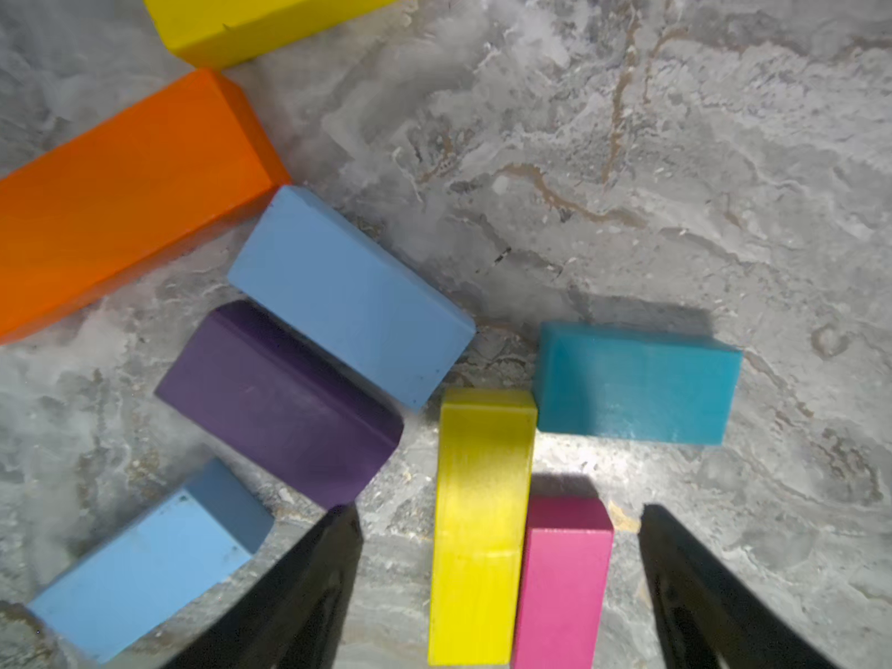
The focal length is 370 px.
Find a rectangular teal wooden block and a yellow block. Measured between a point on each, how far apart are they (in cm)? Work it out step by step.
Rectangular teal wooden block: pixel (624, 384), depth ≈ 11.0 cm
Yellow block: pixel (486, 419), depth ≈ 10.7 cm
Gap in the image plane ≈ 4.1 cm
Depth gap = 11.0 − 10.7 = 0.3 cm
Straight-line distance = √(gap in the image plane² + depth gap²) = √(4.1² + 0.3²) = 4.1 cm
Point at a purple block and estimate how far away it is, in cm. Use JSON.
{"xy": [248, 382], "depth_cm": 10.0}
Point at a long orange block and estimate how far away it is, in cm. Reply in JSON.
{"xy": [178, 168], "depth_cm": 8.9}
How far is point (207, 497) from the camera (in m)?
0.109
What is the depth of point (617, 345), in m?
0.108
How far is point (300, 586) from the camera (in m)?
0.070
